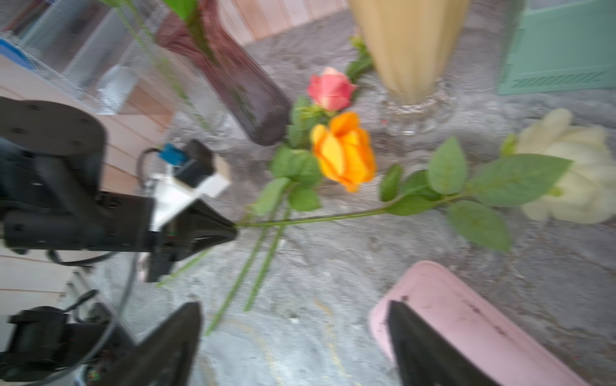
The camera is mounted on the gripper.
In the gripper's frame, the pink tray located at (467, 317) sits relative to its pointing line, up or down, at 7.8 centimeters down.
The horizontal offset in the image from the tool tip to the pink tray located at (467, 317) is 14.0 centimeters right.
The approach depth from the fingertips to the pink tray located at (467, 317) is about 5.4 centimeters.
